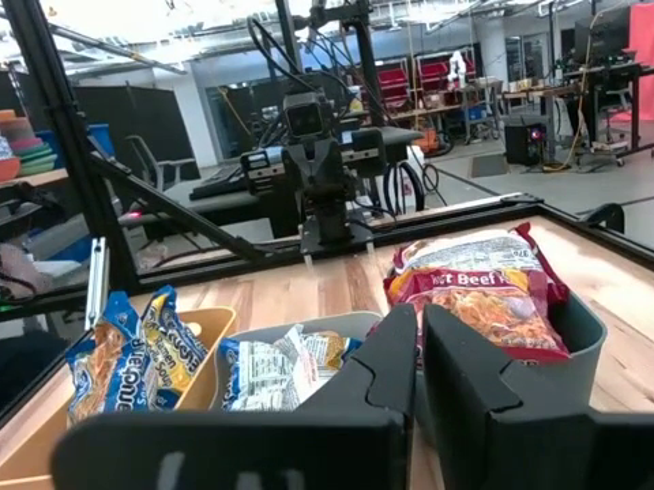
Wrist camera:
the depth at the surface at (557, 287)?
13.0 in
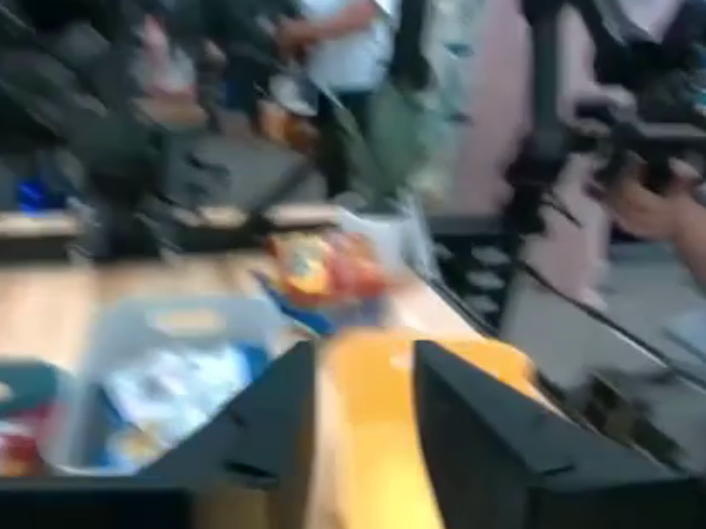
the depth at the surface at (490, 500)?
2.8 in
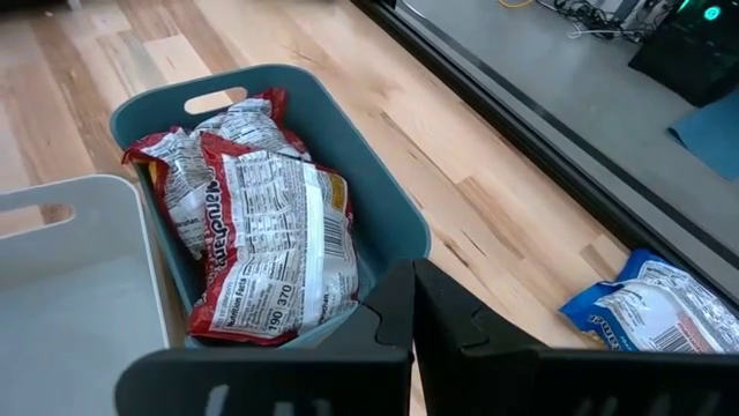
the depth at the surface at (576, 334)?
11.5 in
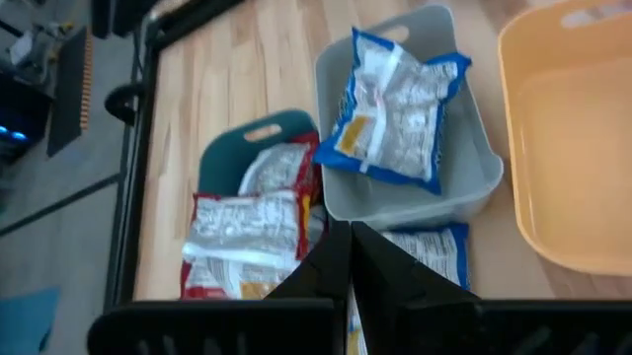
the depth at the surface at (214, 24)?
23.7 in
